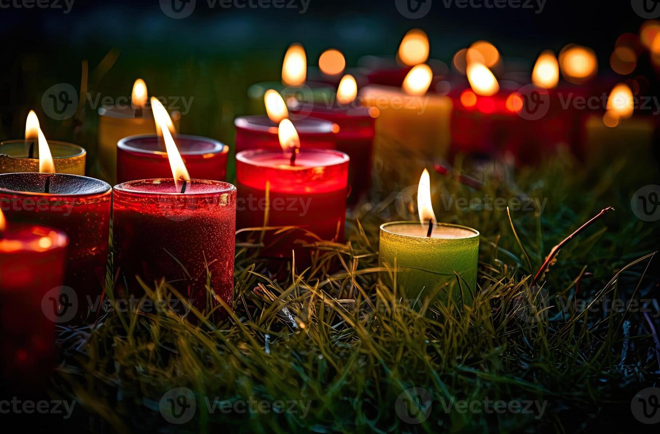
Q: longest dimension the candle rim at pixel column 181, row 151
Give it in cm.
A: ~5.9 cm
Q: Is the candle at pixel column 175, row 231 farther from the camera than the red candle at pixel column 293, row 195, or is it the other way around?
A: the red candle
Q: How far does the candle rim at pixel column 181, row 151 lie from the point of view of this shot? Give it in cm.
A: ~55.7 cm
